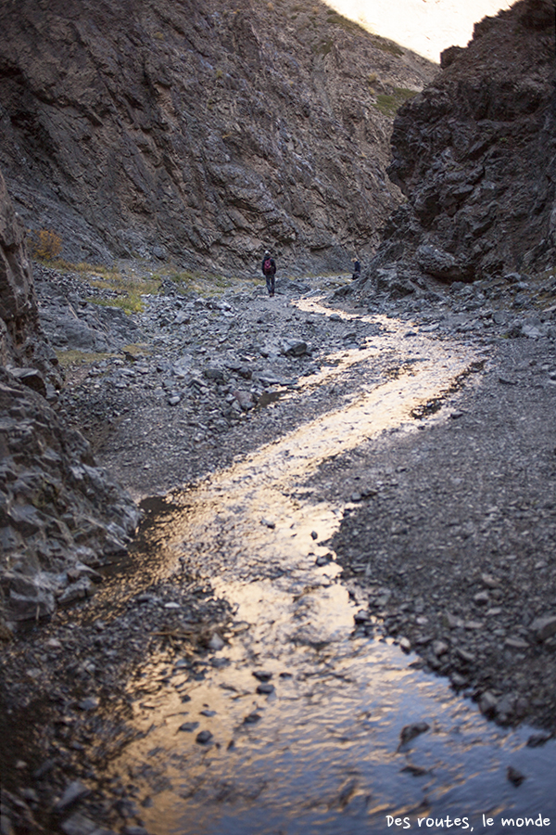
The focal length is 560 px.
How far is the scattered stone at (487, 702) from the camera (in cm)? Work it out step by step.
Edge pixels: (488, 691), (488, 716)
Physical size ≈ 21.9 cm
Size in pixels = 716 − 691 = 25 px
Depth = focal length × physical size ÷ size in pixels = 560 × 21.9 ÷ 25 = 490.6 cm
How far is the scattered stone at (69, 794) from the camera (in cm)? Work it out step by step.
Edge pixels: (54, 810), (87, 787)
Physical size ≈ 31.6 cm
Size in pixels = √((87 − 54)² + (810 − 787)²) = 40 px
Depth = focal length × physical size ÷ size in pixels = 560 × 31.6 ÷ 40 = 442.4 cm
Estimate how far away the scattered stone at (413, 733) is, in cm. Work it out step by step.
Edge pixels: (397, 749), (429, 725)
Physical size ≈ 35.4 cm
Size in pixels = √((429 − 397)² + (749 − 725)²) = 40 px
Depth = focal length × physical size ÷ size in pixels = 560 × 35.4 ÷ 40 = 495.6 cm
